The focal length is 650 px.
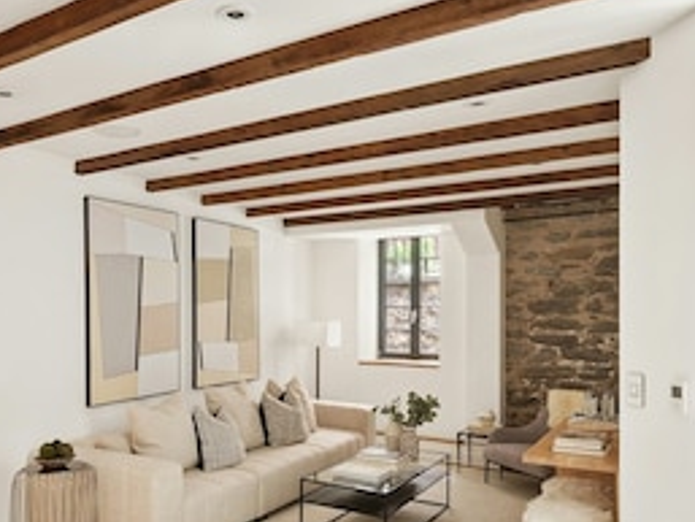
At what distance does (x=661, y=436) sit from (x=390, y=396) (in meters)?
5.18

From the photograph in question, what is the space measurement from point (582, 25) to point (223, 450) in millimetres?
3249

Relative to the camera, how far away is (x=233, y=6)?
227 cm

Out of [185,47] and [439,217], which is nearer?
[185,47]

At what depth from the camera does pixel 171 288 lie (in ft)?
16.4

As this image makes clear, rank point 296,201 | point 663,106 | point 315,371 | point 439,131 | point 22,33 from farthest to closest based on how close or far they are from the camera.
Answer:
1. point 315,371
2. point 296,201
3. point 439,131
4. point 663,106
5. point 22,33

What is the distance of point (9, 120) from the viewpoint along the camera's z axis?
3.42m

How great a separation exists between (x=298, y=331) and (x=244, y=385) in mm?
1160

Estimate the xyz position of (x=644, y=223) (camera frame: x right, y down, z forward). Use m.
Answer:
(1.15, -0.13, 2.80)

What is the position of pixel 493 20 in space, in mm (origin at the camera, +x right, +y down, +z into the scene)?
(441, -754, 2270)

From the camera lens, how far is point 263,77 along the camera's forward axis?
2.71 meters

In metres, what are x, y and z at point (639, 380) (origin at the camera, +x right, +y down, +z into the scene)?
(1.14, 0.50, 2.74)

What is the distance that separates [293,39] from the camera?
2571 millimetres

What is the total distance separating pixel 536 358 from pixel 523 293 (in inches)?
25.1

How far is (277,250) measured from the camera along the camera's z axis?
6690 mm

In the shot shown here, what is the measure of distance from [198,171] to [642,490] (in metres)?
3.38

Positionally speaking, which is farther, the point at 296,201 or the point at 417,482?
the point at 296,201

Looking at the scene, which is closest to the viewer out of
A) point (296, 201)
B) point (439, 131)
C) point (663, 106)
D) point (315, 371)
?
point (663, 106)

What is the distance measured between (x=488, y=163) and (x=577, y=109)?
3.26ft

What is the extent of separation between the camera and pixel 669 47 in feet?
8.78

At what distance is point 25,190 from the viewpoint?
390 cm

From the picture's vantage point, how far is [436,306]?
306 inches

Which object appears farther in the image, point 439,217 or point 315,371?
point 315,371
